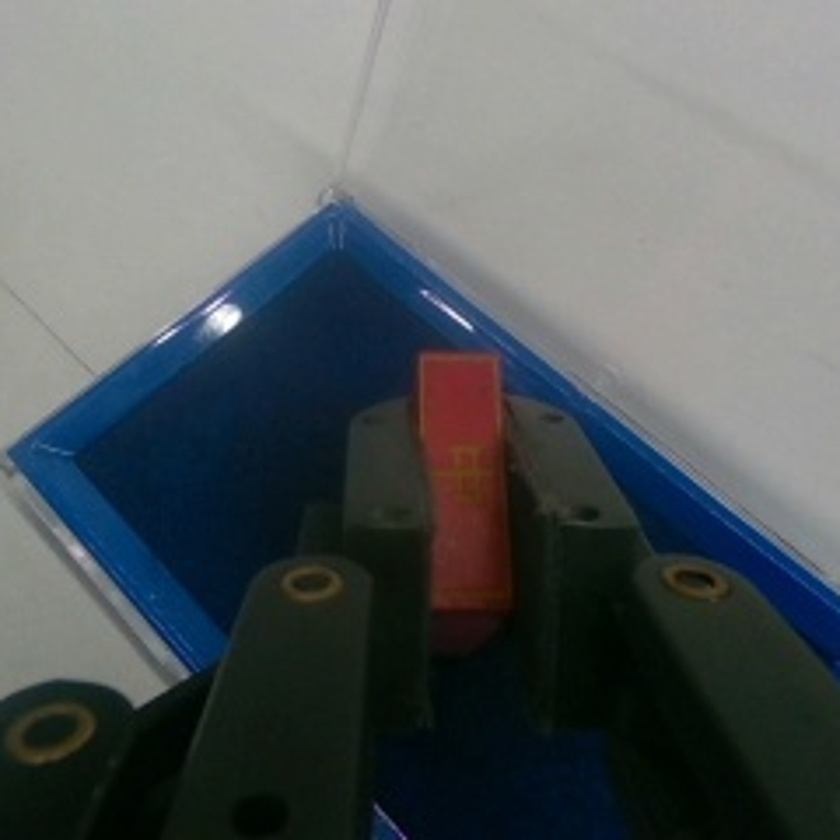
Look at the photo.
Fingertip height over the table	3.5 cm
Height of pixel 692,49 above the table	0.0 cm
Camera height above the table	14.0 cm
